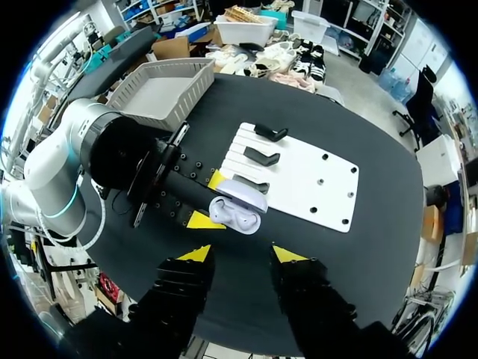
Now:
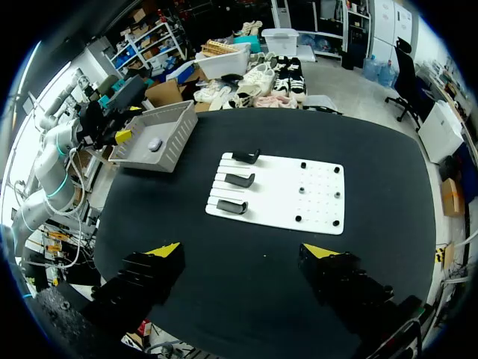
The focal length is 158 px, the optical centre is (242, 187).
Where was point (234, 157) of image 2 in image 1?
[256, 130]
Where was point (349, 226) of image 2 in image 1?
[355, 227]
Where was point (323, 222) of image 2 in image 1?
[334, 218]
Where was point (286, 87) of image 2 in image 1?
[305, 71]
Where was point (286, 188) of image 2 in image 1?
[306, 175]
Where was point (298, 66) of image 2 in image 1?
[321, 54]
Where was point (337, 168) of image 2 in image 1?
[354, 168]
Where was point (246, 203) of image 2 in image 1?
[267, 184]
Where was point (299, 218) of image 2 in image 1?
[314, 209]
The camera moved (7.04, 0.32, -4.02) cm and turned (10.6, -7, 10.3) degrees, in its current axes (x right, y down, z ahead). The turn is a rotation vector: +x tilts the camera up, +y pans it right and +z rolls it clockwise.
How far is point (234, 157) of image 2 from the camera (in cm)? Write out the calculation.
Match in image 1: (256, 130)
Lens distortion: small
Without the rotation = (256, 130) rotated by (-10.6, 7, -10.3) degrees = (267, 157)
Shift in x = 267 - 234 = 33 px
Pixels from centre = 267 - 242 = 25 px
Depth = (focal length × move right - pixels from centre × move ahead) / shift = (158 × 7.04 - 25 × (-4.02)) / 33 = (1112.32 - (-100.5)) / 33 = 1212.82 / 33 = 36.8 cm
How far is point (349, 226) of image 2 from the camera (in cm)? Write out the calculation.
Match in image 1: (355, 227)
Lens distortion: too large to triangulate
Estimated depth ≈ 26.7 cm
